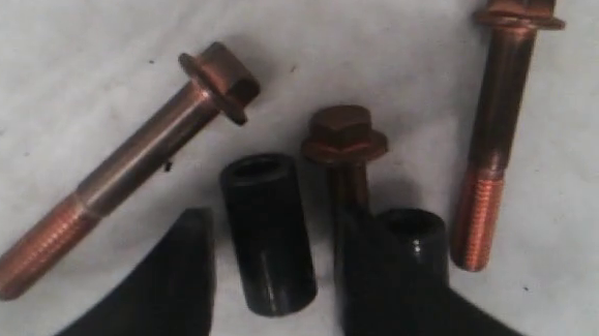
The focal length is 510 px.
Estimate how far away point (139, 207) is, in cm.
11.9
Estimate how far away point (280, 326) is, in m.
0.133
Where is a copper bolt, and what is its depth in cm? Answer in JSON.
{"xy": [222, 86], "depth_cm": 10.5}
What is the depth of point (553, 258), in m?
0.148
